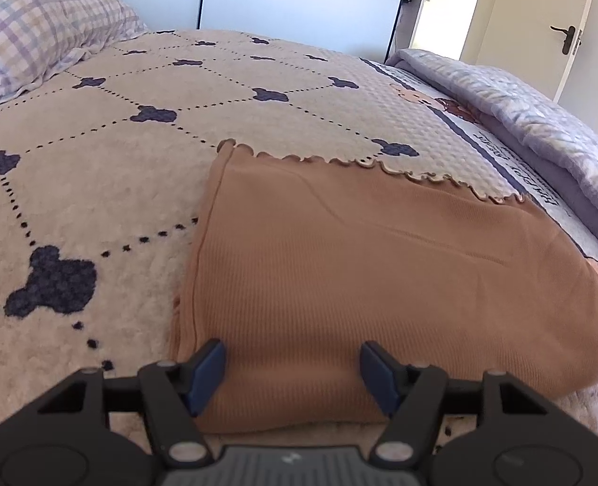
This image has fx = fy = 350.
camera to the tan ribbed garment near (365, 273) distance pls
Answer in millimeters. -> Its depth is about 194 mm.
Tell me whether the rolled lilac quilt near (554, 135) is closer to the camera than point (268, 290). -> No.
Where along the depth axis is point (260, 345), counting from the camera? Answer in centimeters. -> 15.1 cm, roughly.
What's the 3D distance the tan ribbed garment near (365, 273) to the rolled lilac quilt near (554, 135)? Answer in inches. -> Around 21.4 in, point to point.
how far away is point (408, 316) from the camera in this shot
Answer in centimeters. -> I'd estimate 17.3 cm.
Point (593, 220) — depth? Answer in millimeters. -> Around 393 mm.
